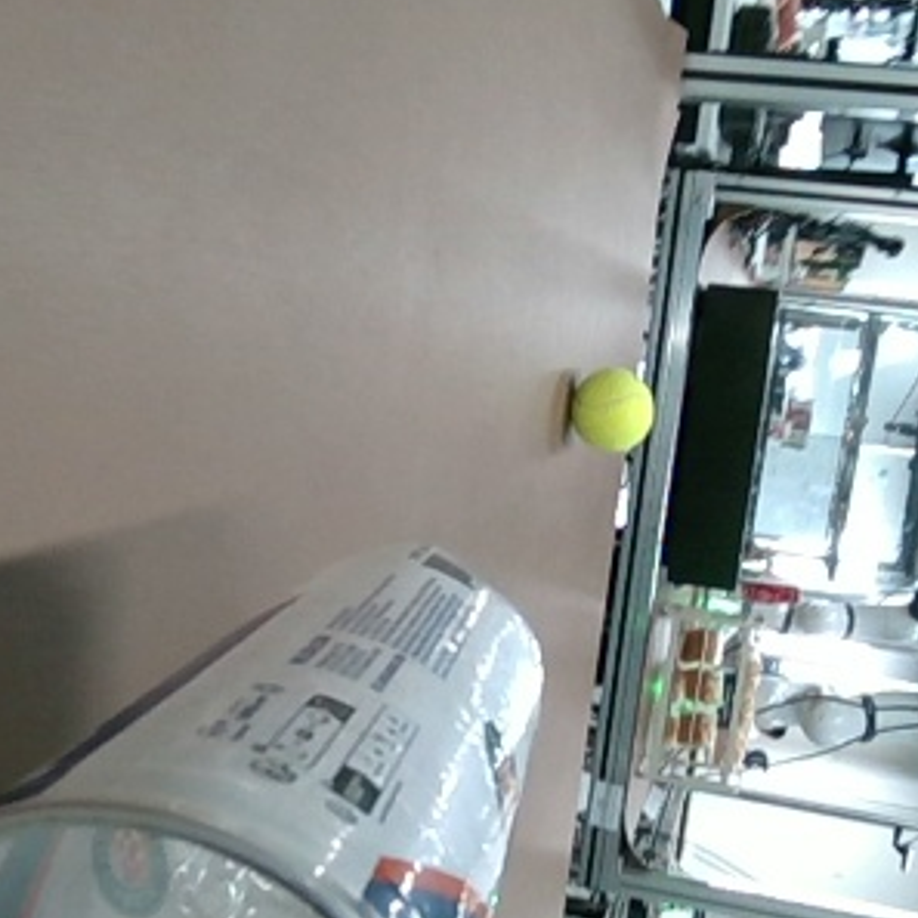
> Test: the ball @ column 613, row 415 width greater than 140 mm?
no
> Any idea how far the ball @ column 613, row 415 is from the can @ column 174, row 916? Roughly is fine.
788 mm
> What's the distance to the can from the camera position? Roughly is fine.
206 mm
